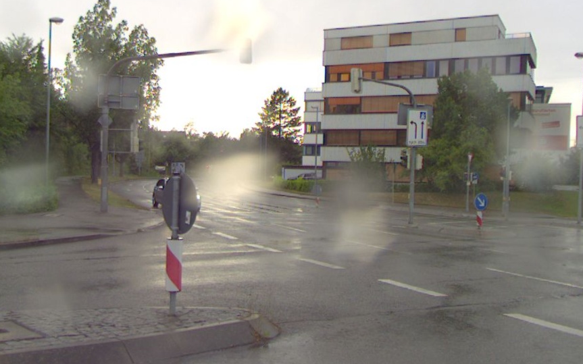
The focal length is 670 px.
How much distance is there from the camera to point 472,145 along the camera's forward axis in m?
55.3

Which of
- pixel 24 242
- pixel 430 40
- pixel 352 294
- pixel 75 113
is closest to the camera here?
pixel 352 294

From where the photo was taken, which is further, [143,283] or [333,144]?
[333,144]

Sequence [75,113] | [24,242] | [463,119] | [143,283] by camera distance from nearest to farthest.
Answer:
[143,283]
[24,242]
[75,113]
[463,119]

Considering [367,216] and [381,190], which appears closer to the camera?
[367,216]

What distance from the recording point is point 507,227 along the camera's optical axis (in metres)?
25.6

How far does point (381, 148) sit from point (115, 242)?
63.6 meters

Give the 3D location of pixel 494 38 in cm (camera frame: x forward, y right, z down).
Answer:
(6524, 1797, -1261)

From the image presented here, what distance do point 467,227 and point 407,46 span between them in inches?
1773

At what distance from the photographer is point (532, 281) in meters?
12.0

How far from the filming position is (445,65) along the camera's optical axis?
220ft

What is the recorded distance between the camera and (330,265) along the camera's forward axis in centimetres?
1245

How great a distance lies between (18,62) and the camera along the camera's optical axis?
4045 cm

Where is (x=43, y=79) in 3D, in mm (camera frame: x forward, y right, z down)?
(42621, -16633, -6690)

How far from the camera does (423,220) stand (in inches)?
1050

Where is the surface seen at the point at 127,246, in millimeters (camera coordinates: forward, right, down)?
(6368, -1605, 610)

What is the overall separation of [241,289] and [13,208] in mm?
16669

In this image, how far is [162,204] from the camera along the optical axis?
6.49 m

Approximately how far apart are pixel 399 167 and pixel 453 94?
797cm

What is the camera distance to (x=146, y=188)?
6413mm

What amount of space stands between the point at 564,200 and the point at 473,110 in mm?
9342

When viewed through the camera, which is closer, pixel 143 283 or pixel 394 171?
pixel 143 283

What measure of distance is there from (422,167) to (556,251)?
4007 centimetres
